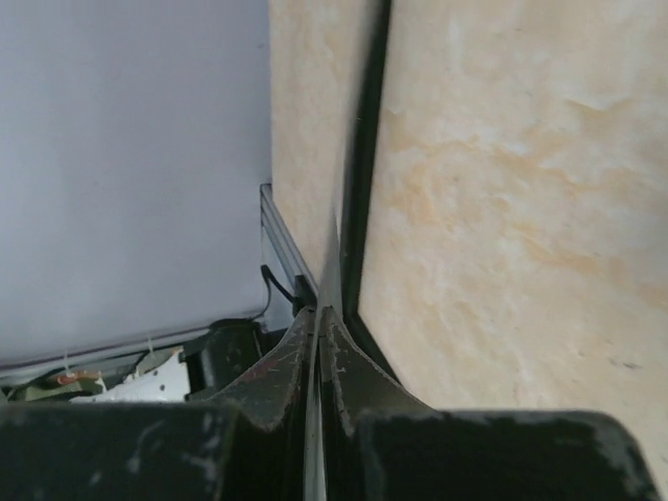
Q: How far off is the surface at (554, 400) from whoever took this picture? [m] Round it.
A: Maybe 0.20 m.
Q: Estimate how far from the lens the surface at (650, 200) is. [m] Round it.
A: 0.15 m or so.
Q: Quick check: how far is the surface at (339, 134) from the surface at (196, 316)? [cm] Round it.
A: The distance is about 56 cm.
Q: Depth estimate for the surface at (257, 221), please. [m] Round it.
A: It's about 0.75 m away.
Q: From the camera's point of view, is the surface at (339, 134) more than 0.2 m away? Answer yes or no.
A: Yes.
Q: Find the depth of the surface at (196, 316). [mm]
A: Looks like 832 mm.
